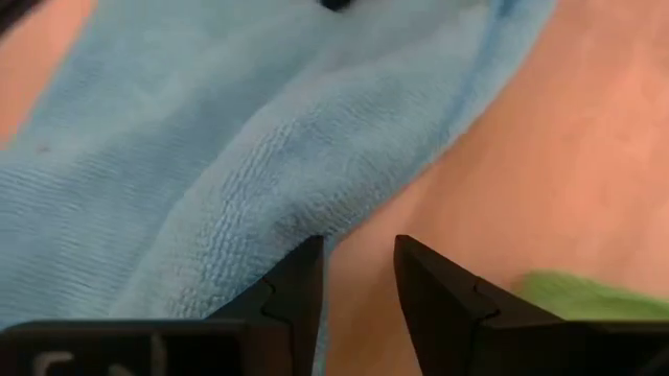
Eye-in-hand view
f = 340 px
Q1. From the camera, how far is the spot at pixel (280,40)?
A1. 146 mm

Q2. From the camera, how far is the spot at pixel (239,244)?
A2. 110 mm

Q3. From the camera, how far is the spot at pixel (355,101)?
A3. 126 mm

